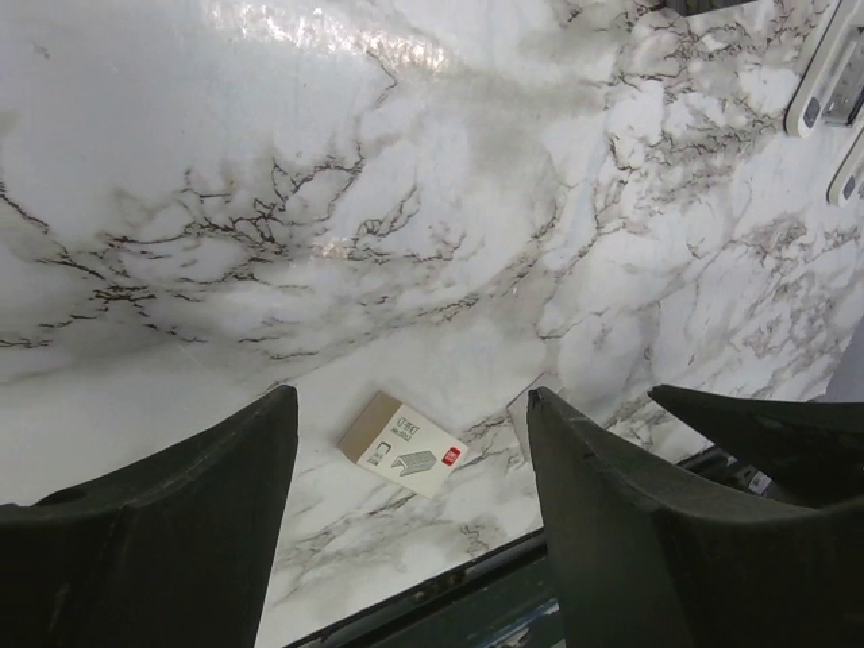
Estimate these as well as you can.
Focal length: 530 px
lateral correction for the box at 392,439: left
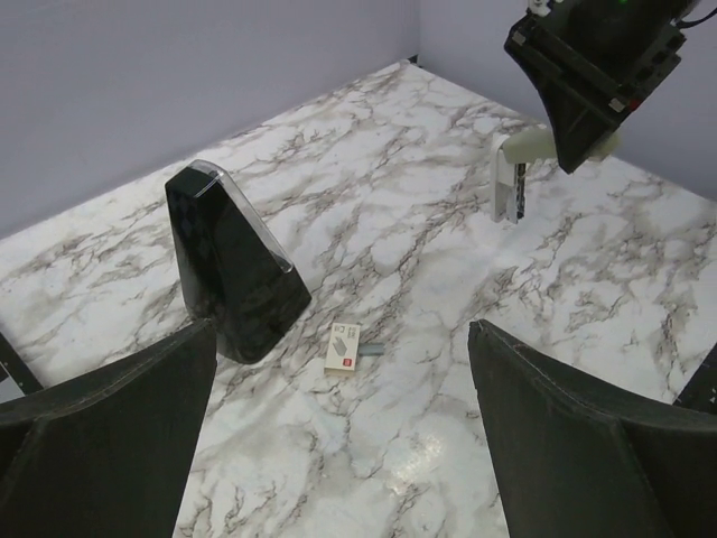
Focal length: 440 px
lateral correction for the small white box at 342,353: left
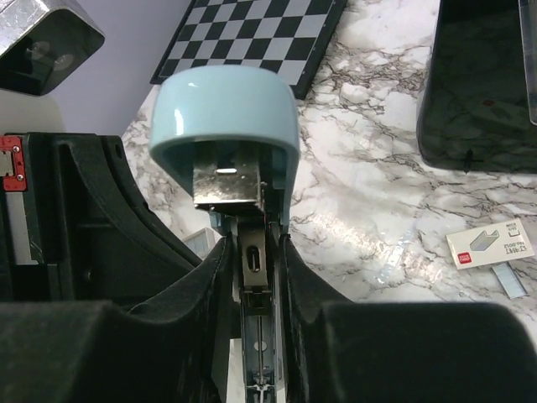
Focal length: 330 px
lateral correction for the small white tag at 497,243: right
